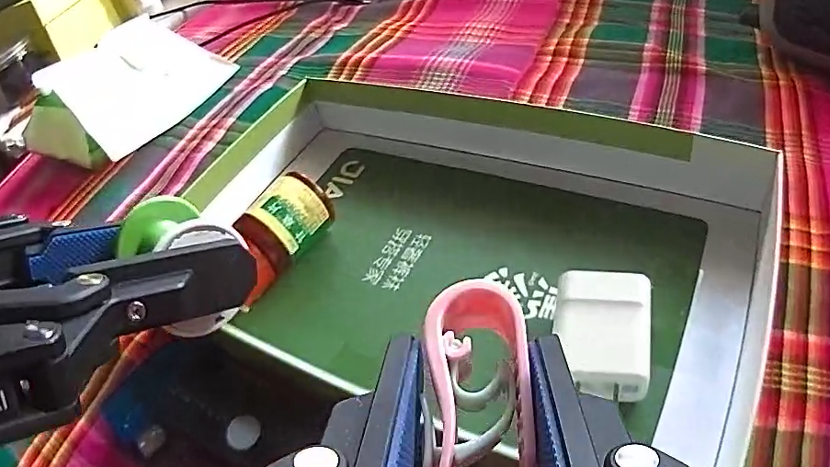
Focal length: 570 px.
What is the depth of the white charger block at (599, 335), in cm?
18.6
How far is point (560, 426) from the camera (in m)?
0.087
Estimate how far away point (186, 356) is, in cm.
19.5
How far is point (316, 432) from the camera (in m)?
0.166
